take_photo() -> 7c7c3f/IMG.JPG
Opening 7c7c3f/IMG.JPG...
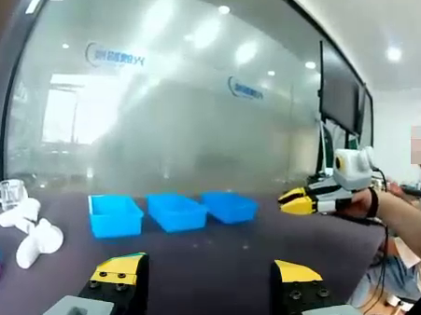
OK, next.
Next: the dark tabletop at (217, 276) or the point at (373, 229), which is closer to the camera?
the dark tabletop at (217, 276)
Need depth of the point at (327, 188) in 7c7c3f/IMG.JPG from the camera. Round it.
13 inches
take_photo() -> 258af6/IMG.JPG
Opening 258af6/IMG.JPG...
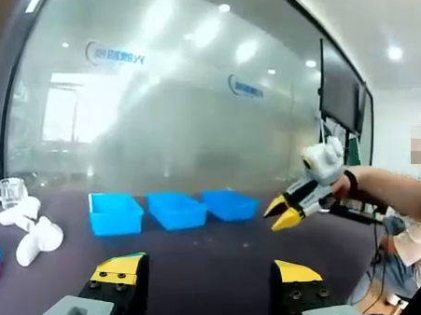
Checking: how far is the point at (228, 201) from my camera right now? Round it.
27 inches
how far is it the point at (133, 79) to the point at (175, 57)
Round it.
8 inches
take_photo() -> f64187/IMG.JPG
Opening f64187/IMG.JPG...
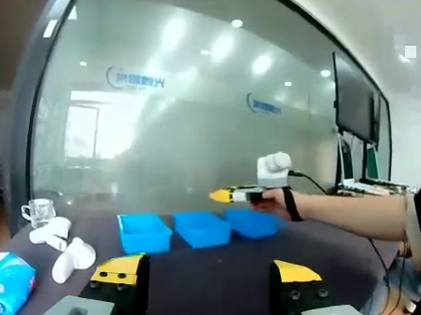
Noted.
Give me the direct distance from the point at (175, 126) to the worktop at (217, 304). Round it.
26 inches
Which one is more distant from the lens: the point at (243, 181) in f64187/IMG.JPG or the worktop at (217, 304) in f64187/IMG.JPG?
the point at (243, 181) in f64187/IMG.JPG
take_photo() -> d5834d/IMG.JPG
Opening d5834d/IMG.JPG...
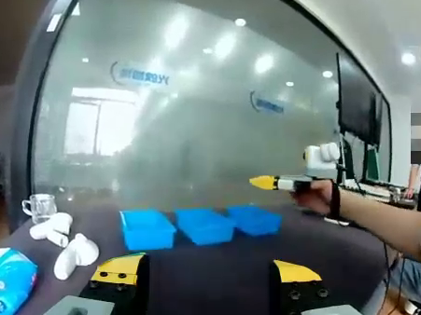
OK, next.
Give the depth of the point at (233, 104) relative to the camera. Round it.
35 inches
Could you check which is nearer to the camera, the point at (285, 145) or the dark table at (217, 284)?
the dark table at (217, 284)
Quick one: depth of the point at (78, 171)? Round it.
24 inches
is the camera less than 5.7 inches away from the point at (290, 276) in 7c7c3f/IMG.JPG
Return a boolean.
true
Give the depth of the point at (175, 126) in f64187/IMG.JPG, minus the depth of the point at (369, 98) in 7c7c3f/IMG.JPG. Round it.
-69 inches
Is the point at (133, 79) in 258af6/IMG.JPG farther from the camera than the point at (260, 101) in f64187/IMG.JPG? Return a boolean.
false
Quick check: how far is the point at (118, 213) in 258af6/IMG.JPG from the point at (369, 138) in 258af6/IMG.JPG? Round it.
142 inches
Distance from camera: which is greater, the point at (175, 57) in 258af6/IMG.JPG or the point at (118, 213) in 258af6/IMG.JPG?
the point at (175, 57) in 258af6/IMG.JPG
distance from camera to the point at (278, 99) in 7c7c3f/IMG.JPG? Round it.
44 inches
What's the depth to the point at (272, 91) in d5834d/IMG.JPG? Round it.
39 inches
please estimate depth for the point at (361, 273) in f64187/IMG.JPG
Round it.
11 inches
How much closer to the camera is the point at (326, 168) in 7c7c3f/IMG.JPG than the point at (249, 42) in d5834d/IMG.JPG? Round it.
5 inches
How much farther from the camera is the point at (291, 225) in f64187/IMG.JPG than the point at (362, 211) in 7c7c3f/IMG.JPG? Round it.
16 inches
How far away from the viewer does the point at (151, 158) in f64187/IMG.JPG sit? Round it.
29 inches
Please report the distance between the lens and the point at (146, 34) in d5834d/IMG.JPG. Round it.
27 inches
